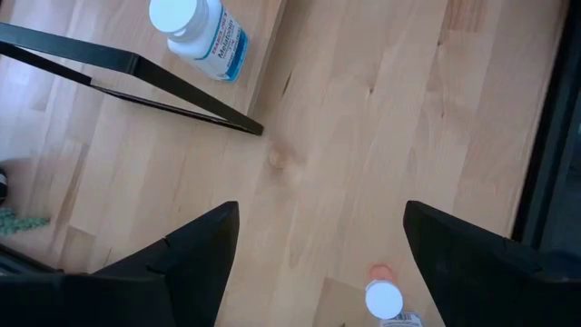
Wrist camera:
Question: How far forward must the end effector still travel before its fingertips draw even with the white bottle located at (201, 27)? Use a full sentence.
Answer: The forward offset of the white bottle located at (201, 27) from the gripper's fingertips along the approach axis is 13.9cm.

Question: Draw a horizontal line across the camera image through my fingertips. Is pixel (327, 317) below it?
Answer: Yes.

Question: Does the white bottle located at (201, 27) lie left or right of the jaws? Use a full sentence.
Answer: To reach the white bottle located at (201, 27), the hand has to go left.

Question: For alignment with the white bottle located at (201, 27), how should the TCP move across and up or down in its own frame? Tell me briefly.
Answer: Move 7.8cm to the left and 7.8cm up.

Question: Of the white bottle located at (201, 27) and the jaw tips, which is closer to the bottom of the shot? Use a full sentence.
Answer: The jaw tips are nearer the bottom of the shot than the white bottle located at (201, 27).

